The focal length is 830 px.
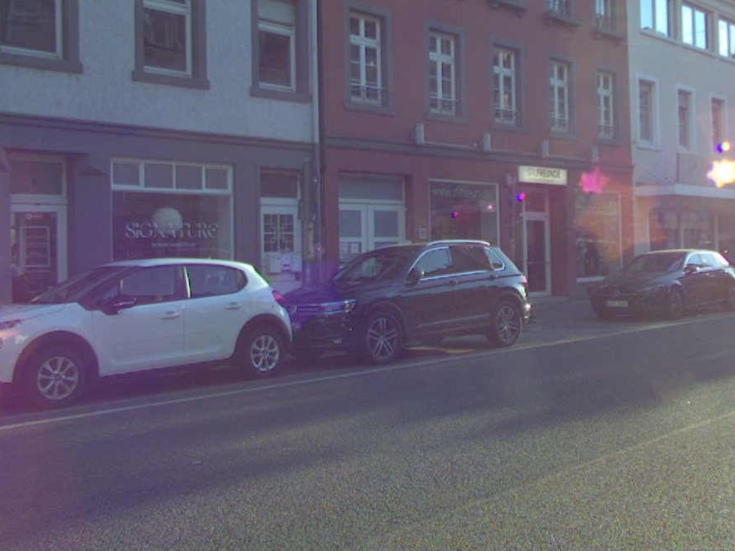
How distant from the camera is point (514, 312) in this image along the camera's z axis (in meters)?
13.0

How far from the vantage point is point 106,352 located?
28.7 feet

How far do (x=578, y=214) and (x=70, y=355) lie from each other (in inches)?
720

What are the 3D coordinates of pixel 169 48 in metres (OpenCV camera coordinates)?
(-3.78, -4.20, 15.63)

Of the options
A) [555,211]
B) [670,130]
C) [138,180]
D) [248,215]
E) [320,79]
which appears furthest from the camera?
[670,130]

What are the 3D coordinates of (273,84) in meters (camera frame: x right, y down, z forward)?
(-1.95, -3.85, 17.04)

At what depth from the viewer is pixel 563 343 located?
1333 centimetres

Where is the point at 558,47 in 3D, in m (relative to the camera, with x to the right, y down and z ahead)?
(5.12, -5.90, 21.83)

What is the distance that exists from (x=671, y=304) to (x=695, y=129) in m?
12.3

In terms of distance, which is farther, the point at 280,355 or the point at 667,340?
the point at 667,340

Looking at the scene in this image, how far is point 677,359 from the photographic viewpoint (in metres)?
10.8

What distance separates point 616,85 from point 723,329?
11.2m

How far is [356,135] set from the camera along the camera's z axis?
1694cm

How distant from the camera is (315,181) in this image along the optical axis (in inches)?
511

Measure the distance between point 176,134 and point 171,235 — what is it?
1.69 m

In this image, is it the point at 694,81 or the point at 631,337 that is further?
the point at 694,81

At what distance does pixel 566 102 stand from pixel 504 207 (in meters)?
4.21

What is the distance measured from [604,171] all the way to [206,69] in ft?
42.6

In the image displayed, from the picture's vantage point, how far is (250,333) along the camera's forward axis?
32.7 ft

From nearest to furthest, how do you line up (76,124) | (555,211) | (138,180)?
(76,124) < (138,180) < (555,211)

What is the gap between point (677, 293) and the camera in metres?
17.2

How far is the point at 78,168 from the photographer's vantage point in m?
13.1

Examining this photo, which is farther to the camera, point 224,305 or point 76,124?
point 76,124
